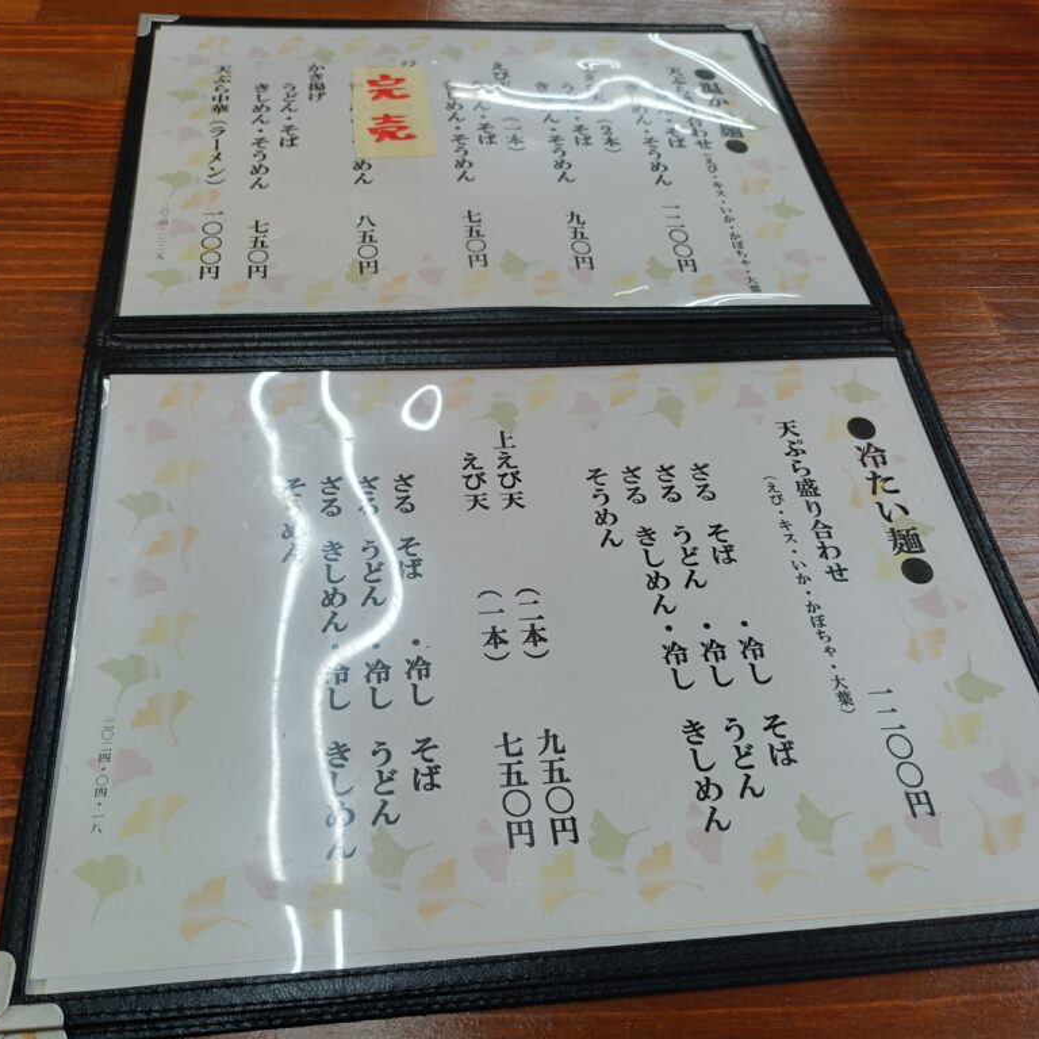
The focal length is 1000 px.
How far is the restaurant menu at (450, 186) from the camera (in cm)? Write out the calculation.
Edges: (134, 186), (811, 172)
Real size: about 30.3 cm
Size in pixels = sqrt((811 - 134)^2 + (186 - 172)^2) = 677 px
Distance from the camera = focal length * real size / size in pixels = 1000 * 30.3 / 677 = 44.8 cm
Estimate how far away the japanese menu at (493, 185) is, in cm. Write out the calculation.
Edges: (135, 175), (805, 161)
Real size: about 30.0 cm
Size in pixels = sqrt((805 - 135)^2 + (175 - 161)^2) = 670 px
Distance from the camera = focal length * real size / size in pixels = 1000 * 30.0 / 670 = 44.8 cm
